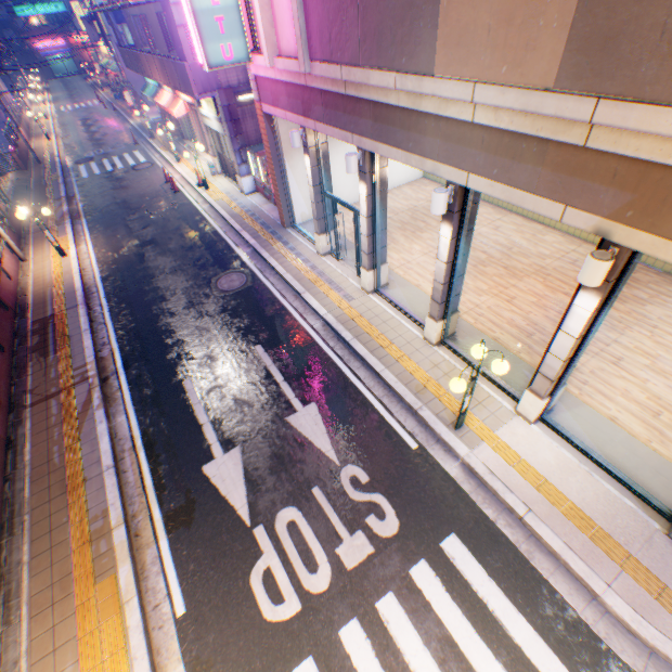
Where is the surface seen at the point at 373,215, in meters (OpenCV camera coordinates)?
(1.00, -3.23, 9.29)

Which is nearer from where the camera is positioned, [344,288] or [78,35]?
[344,288]

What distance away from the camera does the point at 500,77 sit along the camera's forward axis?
4.68 metres

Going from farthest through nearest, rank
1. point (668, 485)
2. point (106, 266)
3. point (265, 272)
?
point (106, 266) > point (265, 272) > point (668, 485)

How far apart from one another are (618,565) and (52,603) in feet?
30.9

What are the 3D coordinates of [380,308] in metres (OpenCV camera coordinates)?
(1.37, -0.84, 10.52)

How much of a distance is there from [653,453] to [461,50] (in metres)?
7.95

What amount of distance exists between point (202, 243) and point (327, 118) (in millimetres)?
8394

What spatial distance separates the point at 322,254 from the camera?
42.0ft

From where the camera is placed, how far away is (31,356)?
10416mm

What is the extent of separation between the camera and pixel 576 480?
21.5 ft

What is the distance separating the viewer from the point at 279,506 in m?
6.89

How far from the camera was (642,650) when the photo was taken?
16.4 feet

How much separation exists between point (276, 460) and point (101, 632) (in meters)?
3.81

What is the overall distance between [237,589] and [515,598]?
4598 millimetres

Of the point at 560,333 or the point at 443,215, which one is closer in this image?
the point at 560,333

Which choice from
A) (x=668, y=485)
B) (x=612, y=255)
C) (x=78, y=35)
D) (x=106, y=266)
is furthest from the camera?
(x=78, y=35)

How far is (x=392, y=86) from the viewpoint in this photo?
629 centimetres

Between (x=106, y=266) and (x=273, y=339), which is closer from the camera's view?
(x=273, y=339)

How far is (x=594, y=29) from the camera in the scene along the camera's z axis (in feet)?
12.1

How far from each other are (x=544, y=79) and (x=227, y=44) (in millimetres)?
8929

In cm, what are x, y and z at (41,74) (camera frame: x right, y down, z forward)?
(-5461, -4857, 6437)

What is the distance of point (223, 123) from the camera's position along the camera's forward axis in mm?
15563
